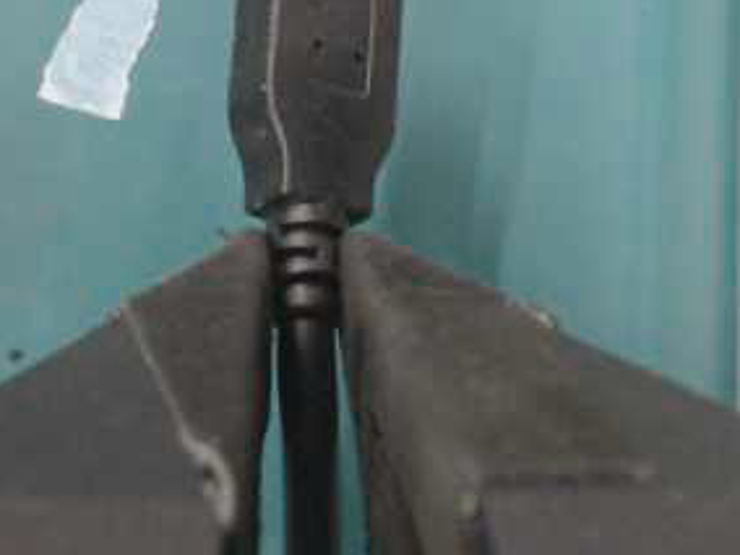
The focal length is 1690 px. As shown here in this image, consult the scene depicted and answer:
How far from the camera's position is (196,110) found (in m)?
0.189

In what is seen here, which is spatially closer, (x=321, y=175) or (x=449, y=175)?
(x=321, y=175)

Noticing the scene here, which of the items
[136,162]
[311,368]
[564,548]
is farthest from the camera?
[136,162]

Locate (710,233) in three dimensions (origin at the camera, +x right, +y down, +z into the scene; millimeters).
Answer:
(39, -5, 196)

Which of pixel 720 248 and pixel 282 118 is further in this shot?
pixel 720 248

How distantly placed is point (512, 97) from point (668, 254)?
25 millimetres

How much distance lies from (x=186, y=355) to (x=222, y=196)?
3.04 inches

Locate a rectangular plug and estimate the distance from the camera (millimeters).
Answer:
[316,35], 159 millimeters

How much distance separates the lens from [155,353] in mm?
112

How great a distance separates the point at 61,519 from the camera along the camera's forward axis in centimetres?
7.8

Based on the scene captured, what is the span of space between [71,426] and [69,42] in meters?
0.103

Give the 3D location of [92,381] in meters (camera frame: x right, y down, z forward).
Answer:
(-0.017, 0.006, 0.104)

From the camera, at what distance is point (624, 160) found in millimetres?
198

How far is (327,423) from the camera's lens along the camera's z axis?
0.154 metres

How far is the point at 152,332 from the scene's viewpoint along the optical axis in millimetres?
118

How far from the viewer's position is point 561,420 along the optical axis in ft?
0.312

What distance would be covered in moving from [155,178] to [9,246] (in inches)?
0.70

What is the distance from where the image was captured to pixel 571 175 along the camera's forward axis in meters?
0.196

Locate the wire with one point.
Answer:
(303,441)
